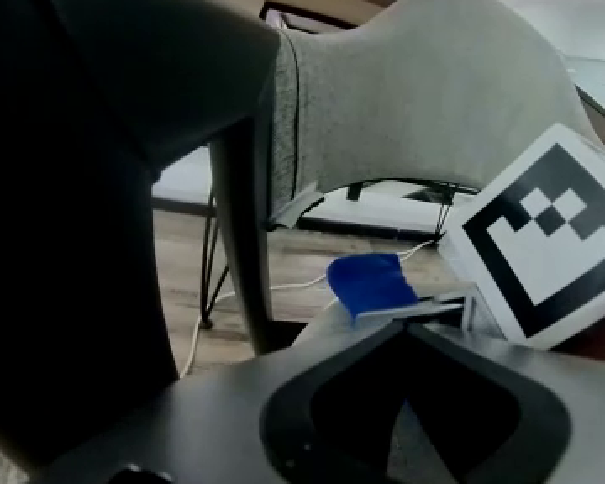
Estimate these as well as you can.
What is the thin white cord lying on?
The thin white cord is lying on the floor.
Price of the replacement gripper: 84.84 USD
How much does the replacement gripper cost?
84.84 USD
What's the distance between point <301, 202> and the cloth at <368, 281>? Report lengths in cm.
8.3 centimeters
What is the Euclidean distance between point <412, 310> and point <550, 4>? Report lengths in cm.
332.5 centimeters
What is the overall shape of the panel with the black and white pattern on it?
Square
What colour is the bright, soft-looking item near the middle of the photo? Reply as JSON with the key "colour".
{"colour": "blue"}
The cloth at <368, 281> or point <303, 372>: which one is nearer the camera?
point <303, 372>
